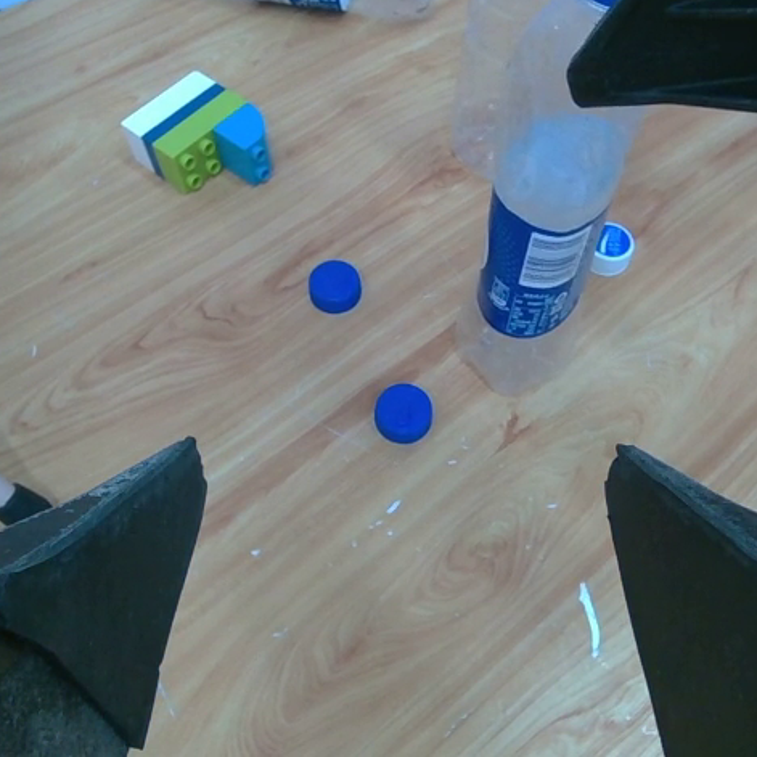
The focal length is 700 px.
If the blue cap at (402, 412) and the bottle at (563, 142) swapped places, which one would move rightward in the picture, the bottle at (563, 142) or the blue cap at (402, 412)?

The blue cap.

Reading the scene left to right like a line of text, which comes first, the bottle at (563, 142) or the blue cap at (402, 412)?

The blue cap.

